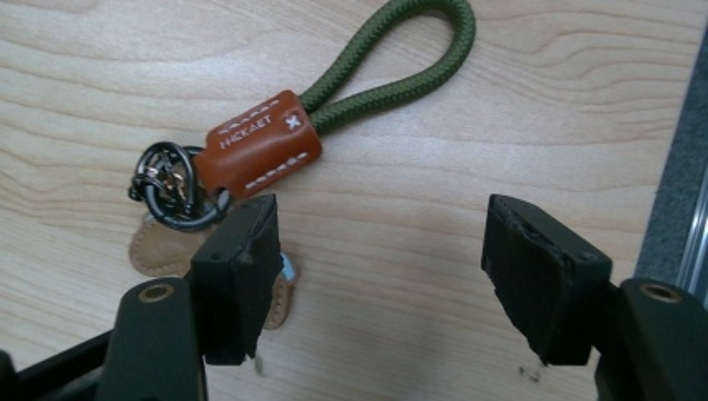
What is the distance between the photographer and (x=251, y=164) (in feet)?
0.367

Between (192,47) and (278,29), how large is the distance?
0.030 meters

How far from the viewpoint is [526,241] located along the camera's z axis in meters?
0.078

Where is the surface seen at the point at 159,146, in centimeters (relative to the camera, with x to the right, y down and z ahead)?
(-6.1, -1.7, 11.5)

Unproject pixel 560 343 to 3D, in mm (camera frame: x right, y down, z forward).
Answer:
(40, 28, 70)

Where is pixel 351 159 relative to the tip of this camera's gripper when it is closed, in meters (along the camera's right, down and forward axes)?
(-0.009, -0.020, 0.012)

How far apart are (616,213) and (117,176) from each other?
0.174m

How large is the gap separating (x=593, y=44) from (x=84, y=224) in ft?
0.613

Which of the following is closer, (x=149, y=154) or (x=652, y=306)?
(x=652, y=306)

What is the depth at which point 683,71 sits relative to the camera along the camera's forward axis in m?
0.126

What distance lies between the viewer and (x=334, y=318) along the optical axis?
0.413ft

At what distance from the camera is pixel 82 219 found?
0.405 ft

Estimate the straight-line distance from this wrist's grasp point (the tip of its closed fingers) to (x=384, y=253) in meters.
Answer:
0.018

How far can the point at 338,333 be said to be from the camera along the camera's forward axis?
0.126 meters

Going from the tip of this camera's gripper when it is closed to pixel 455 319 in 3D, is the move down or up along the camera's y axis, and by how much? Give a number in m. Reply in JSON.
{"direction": "down", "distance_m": 0.035}

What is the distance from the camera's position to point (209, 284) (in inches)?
2.67

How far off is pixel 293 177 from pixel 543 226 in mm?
78

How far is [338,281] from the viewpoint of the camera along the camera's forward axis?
12.6 centimetres

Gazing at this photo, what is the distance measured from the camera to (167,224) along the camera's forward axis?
0.375 ft

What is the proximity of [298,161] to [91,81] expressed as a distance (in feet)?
0.255

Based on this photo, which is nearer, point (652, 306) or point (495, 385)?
point (652, 306)

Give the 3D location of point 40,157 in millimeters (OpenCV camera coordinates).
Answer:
(-106, -14, 123)

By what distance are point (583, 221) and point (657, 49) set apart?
0.214 ft

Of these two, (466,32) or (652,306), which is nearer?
(652,306)

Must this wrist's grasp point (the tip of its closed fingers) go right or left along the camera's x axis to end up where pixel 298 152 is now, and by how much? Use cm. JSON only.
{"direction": "left", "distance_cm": 2.6}
